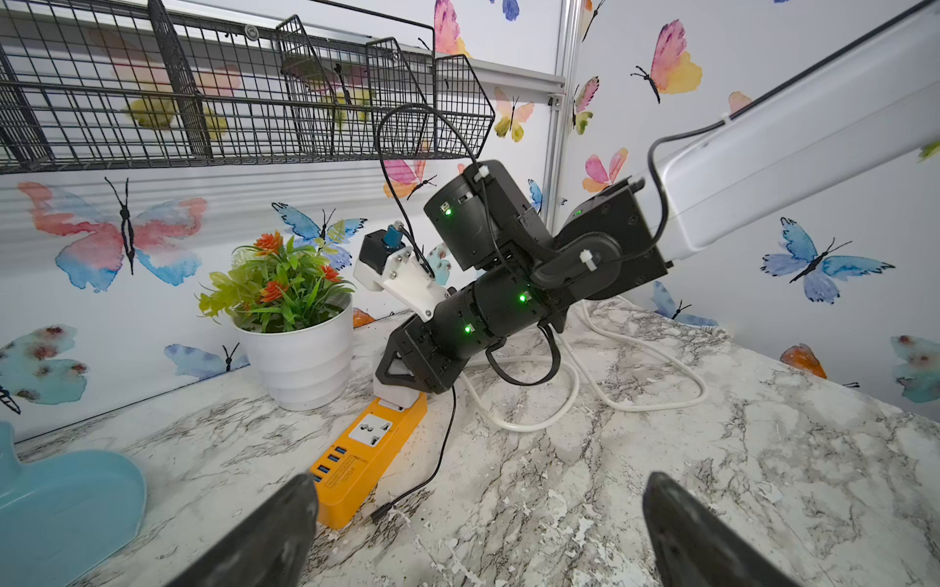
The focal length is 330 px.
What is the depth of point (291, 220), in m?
0.491
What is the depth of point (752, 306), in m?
0.591
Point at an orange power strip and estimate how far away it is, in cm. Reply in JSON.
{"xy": [347, 471], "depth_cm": 30.1}
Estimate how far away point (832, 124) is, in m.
0.156
